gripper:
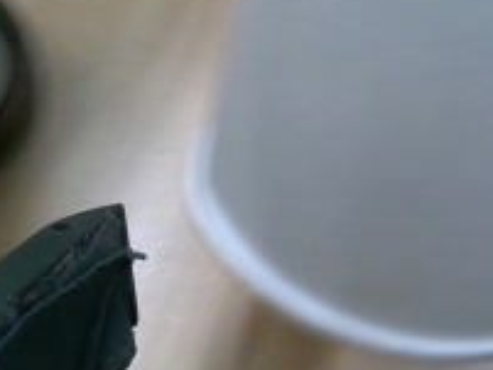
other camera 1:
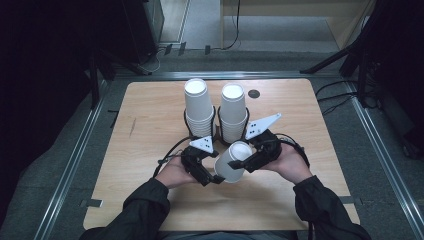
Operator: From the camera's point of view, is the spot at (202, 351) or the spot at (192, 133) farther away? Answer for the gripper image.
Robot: the spot at (192, 133)
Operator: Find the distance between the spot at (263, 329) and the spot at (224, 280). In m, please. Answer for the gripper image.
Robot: approx. 0.02 m
